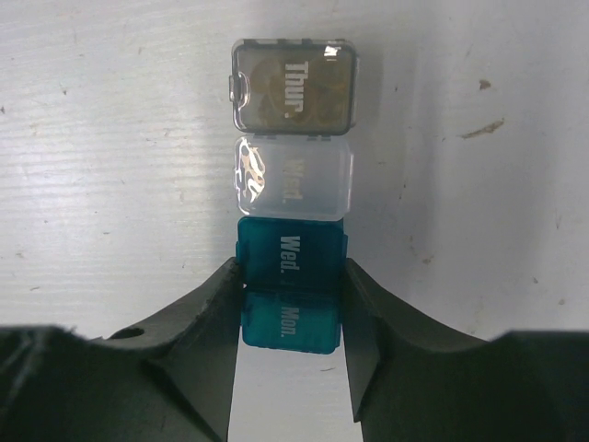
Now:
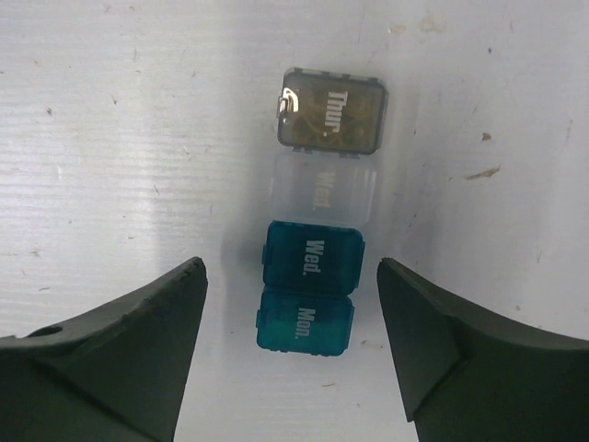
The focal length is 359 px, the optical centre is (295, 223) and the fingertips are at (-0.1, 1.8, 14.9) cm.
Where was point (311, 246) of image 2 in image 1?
[286, 243]
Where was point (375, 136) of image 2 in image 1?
[349, 112]
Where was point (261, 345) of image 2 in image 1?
[248, 343]
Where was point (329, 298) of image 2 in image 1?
[313, 296]
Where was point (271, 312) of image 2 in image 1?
[253, 311]
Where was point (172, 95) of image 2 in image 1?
[121, 77]
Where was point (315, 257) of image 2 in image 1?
[291, 254]
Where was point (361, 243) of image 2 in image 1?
[342, 236]
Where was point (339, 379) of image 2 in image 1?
[337, 364]
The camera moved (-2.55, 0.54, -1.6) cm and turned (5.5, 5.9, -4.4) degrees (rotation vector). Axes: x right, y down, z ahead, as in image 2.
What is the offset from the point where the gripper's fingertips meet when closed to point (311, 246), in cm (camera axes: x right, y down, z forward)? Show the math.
Match in image 1: (286, 243)
Lens distortion: small
With the camera's turn undone = (286, 243) rotated by (-5.5, -5.9, 4.4) degrees = (246, 276)
Shift in x = 246 - 311 = -65 px
Pixels from centre = 246 - 295 = -49 px
Depth = (focal length * move right - pixels from centre * move ahead) / shift = (359 * (-2.55) - (-49) * (-1.6)) / (-65) = (-915.45 - 78.4) / (-65) = -993.85 / (-65) = 15.3 cm
Right of the camera = (x - centre x) * depth / focal length = (311 - 295) * 15.3 / 359 = 0.7 cm
Down from the camera = (y - centre y) * depth / focal length = (246 - 223) * 15.3 / 359 = 1.0 cm
Offset = (right, down, depth) - fingertips = (0.7, 1.0, 15.3) - (-0.1, 1.8, 14.9) = (0.8, -0.8, 0.4) cm
Is that point where the fingertips would close? maybe
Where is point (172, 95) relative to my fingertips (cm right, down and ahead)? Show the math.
Match in image 1: (121, 77)
Lens distortion: small
With the camera's turn undone = (121, 77) rotated by (-5.5, -5.9, 4.4) degrees = (91, 95)
Shift in x = 91 - 172 = -81 px
Pixels from centre = 91 - 295 = -204 px
Depth = (focal length * move right - pixels from centre * move ahead) / shift = (359 * (-2.55) - (-204) * (-1.6)) / (-81) = (-915.45 - 326.4) / (-81) = -1241.85 / (-81) = 15.3 cm
Right of the camera = (x - centre x) * depth / focal length = (172 - 295) * 15.3 / 359 = -5.2 cm
Down from the camera = (y - centre y) * depth / focal length = (95 - 223) * 15.3 / 359 = -5.5 cm
Offset = (right, down, depth) - fingertips = (-5.2, -5.5, 15.3) - (-0.1, 1.8, 14.9) = (-5.1, -7.3, 0.4) cm
Is that point where the fingertips would close? no
